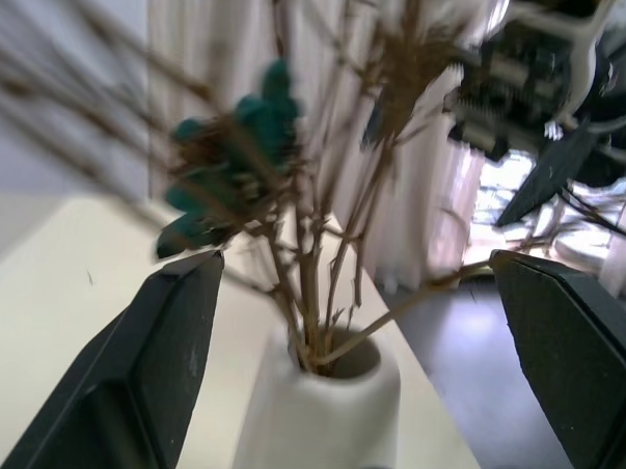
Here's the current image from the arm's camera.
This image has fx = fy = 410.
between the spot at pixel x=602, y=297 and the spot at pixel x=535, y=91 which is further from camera the spot at pixel x=535, y=91
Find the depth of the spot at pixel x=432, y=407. 31.3 centimetres
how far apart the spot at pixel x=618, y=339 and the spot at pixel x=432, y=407 28.0 centimetres
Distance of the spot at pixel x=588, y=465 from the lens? 6.9 centimetres
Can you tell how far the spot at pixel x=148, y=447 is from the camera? 6.7 centimetres
